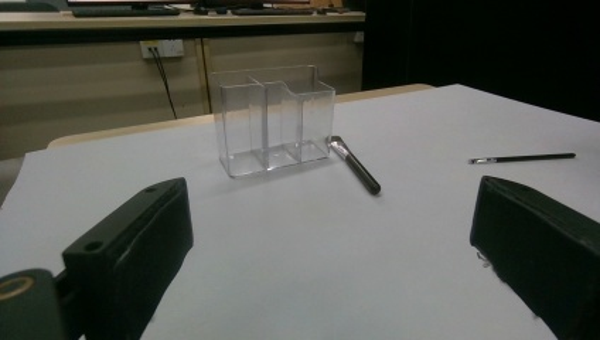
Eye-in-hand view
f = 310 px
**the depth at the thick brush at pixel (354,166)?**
Around 13.8 inches.

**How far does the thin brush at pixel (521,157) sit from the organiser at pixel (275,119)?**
Just about 12.4 inches.

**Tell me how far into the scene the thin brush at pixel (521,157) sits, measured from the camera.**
Estimated at 15.2 inches.

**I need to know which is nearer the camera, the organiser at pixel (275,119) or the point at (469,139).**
The organiser at pixel (275,119) is the nearer one.

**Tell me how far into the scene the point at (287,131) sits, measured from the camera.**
The depth is 13.3 inches.

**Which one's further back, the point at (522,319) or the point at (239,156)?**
Farther: the point at (239,156)

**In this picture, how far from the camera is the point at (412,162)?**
Approximately 14.9 inches.

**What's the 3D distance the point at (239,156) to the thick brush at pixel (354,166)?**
Best guess: 5.1 inches.

